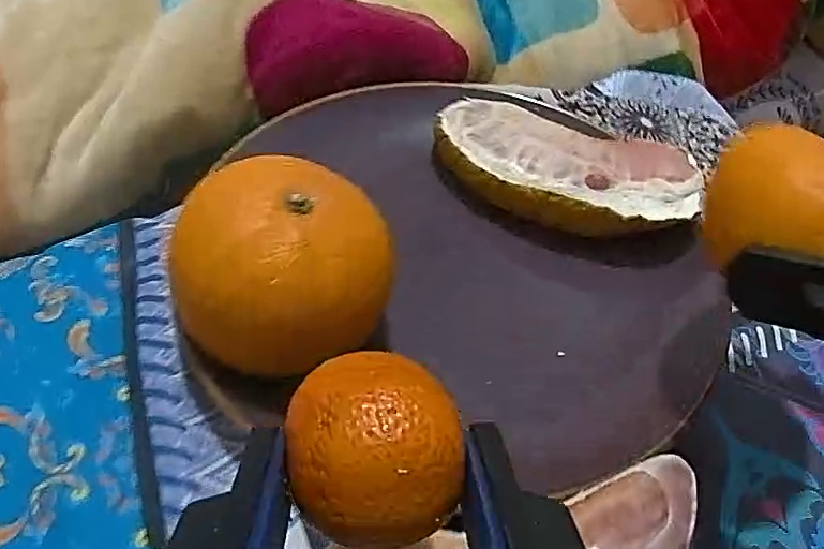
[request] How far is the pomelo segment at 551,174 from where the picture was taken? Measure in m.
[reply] 0.237 m
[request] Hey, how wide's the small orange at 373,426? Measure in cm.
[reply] 3.0 cm
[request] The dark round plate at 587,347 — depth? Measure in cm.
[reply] 21.4 cm
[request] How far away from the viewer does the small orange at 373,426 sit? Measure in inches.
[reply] 4.2 in
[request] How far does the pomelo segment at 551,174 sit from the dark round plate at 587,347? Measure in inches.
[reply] 2.6 in
